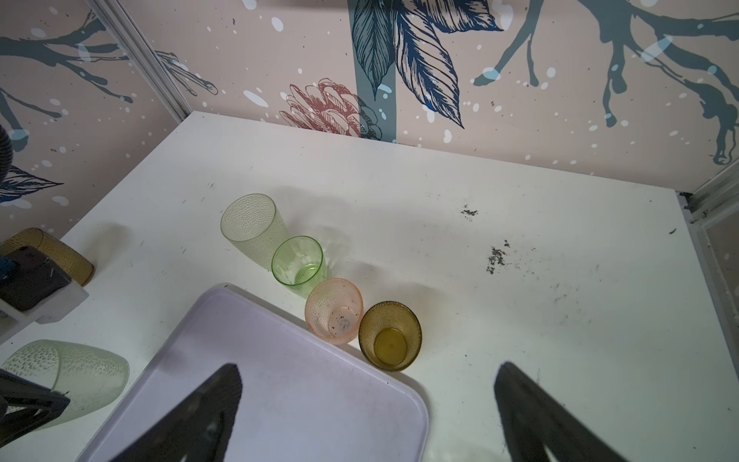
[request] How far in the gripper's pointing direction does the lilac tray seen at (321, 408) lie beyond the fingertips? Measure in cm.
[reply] About 13.9 cm.
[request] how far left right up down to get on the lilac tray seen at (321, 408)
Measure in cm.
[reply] Left 5.7 cm; down 25.7 cm.
